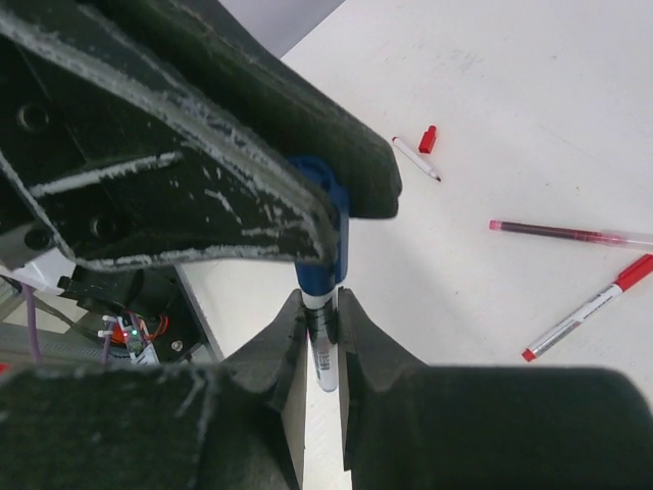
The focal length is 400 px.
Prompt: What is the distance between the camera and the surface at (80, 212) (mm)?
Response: 103 mm

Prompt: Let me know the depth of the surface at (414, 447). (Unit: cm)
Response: 4.0 cm

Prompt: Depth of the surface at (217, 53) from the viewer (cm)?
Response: 8.6 cm

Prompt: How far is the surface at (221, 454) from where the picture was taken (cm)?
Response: 4.0 cm

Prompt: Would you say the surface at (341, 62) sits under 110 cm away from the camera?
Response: yes

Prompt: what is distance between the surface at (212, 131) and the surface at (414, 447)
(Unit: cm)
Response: 5.9 cm

